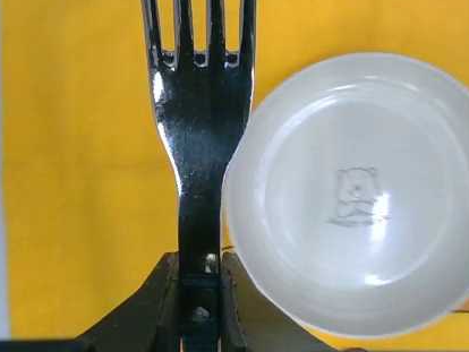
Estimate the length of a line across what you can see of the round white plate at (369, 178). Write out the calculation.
Physical span: about 19.7 cm
Edge pixels: (317, 327), (421, 61)
Span in pixels = sqrt((421 - 317)^2 + (327 - 61)^2) = 286 px
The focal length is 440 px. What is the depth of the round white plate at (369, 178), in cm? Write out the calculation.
Distance = focal length * physical span / span in pixels = 440 * 19.7 / 286 = 30.3 cm
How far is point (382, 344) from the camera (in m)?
0.332
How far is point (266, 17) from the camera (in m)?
0.322
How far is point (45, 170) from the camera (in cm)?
33.4
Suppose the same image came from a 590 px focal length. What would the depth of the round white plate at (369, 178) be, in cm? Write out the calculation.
Distance = focal length * physical span / span in pixels = 590 * 19.7 / 286 = 40.6 cm
